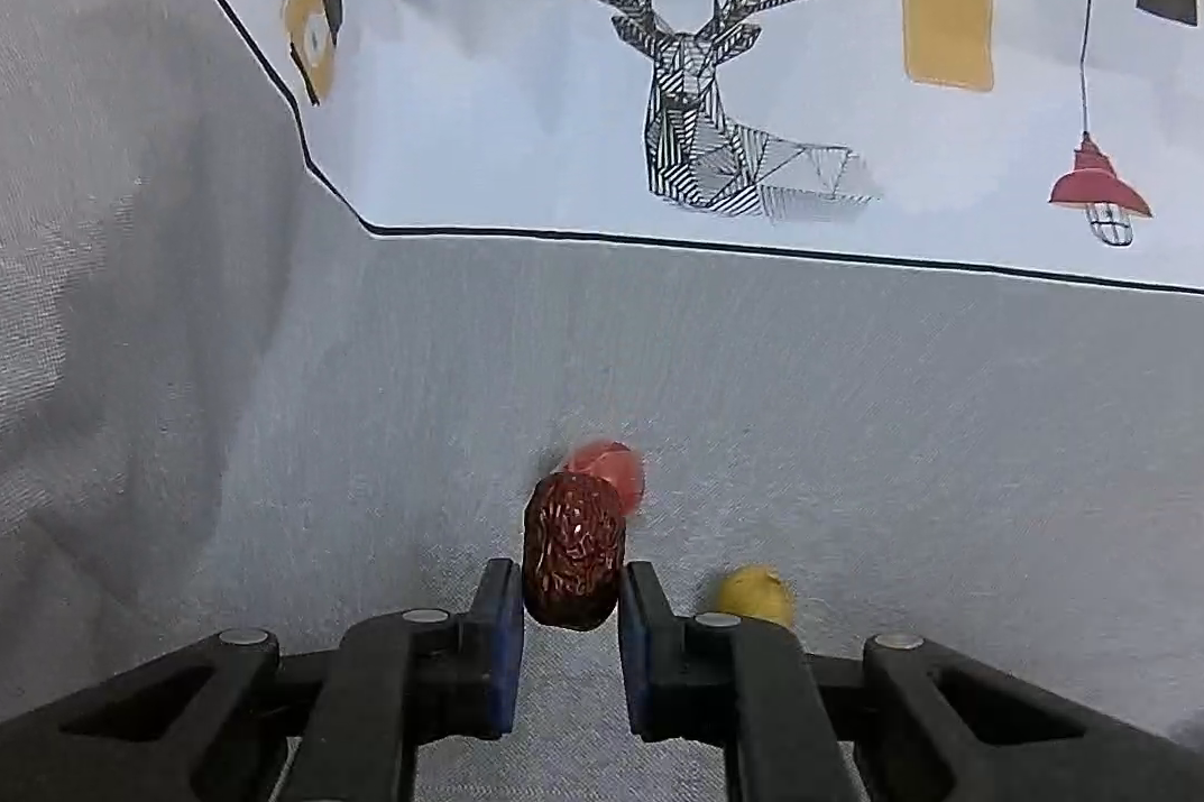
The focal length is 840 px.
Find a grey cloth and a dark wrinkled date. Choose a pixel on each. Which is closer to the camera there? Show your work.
Grey cloth: at (66, 385), depth ≈ 19.0 cm
Dark wrinkled date: at (571, 517), depth ≈ 16.0 cm
Depths: 16.0 < 19.0
Answer: dark wrinkled date
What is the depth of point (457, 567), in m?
0.272
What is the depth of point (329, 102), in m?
0.361
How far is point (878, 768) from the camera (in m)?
0.082
